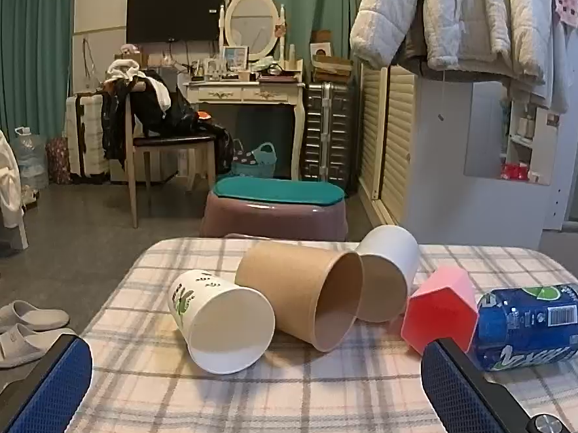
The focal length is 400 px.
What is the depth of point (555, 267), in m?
0.458
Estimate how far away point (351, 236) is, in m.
1.940
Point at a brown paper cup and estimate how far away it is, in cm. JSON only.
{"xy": [311, 286], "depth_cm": 29.8}
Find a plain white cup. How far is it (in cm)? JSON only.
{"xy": [224, 321], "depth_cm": 29.5}
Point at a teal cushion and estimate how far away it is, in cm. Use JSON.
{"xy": [250, 188], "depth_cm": 95.6}
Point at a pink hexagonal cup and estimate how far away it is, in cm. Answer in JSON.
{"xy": [442, 307], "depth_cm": 29.7}
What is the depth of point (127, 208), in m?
2.274
